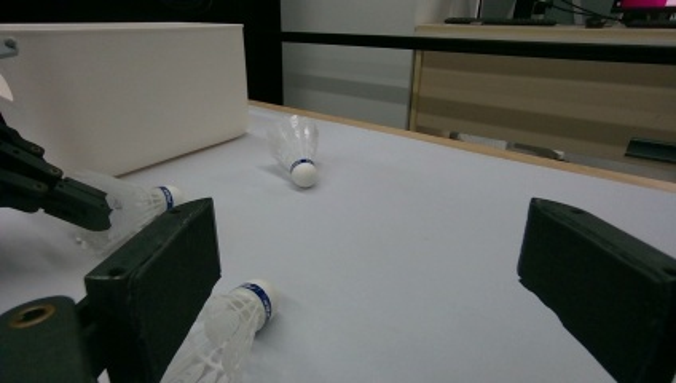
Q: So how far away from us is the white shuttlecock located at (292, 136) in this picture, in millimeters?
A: Maybe 368 mm.
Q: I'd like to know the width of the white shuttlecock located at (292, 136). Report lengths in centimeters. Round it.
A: The white shuttlecock located at (292, 136): about 5 cm.
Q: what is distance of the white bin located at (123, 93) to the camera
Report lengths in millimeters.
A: 347 mm from the camera.
